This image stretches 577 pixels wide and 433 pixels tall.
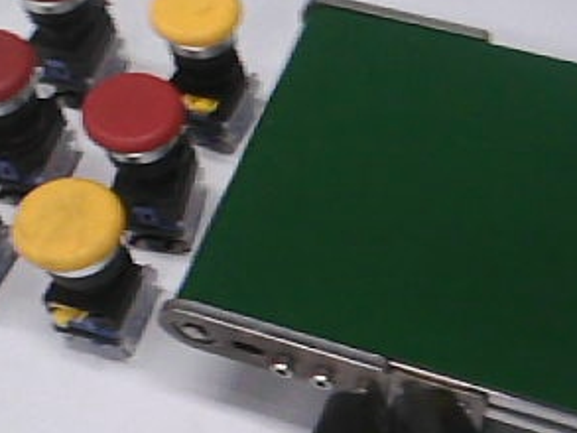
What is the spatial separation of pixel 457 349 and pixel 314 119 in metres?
0.11

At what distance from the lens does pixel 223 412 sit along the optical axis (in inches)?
15.00

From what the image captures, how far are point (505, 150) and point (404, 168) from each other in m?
0.04

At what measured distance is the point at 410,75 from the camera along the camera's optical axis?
1.249ft

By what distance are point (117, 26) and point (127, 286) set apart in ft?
0.57

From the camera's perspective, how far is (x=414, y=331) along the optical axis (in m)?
0.32

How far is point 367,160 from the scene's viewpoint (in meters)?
0.36

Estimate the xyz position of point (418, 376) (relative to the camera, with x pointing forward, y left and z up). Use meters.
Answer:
(0.311, -0.042, -0.052)

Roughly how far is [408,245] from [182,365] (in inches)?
4.44

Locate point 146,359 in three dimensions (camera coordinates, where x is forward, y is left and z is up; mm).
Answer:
(395, 56, -57)

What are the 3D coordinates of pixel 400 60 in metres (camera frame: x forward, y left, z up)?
(0.385, -0.045, 0.063)

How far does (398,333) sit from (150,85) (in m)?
0.14

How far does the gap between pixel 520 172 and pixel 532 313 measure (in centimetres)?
6.0

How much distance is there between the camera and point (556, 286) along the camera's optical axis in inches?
12.79

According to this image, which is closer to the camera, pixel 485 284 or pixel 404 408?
pixel 404 408

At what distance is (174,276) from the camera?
1.365 ft

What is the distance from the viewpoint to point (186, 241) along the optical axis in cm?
41.2

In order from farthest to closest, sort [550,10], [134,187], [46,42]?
1. [550,10]
2. [46,42]
3. [134,187]

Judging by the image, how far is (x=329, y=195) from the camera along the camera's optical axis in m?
0.35

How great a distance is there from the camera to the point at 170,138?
36.7 cm

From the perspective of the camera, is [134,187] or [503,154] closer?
[503,154]

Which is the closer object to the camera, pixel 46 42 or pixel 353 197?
pixel 353 197

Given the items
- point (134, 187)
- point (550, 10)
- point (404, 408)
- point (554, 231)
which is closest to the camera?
point (404, 408)
